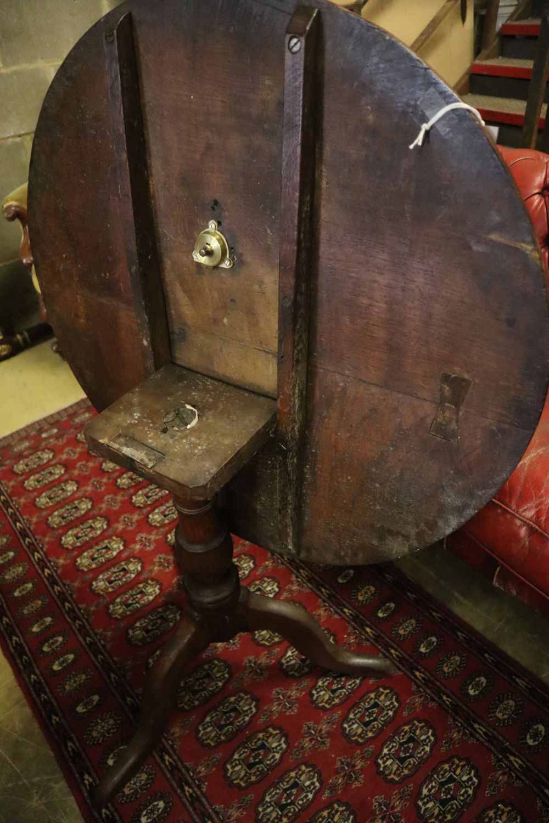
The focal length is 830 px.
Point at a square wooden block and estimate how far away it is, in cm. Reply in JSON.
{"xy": [183, 431], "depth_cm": 120.3}
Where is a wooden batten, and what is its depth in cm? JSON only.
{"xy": [297, 257], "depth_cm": 109.2}
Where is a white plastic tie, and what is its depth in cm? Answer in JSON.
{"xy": [441, 114], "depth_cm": 96.4}
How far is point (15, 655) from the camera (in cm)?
173.9
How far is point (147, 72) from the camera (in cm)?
114.5
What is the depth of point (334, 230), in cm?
108.9
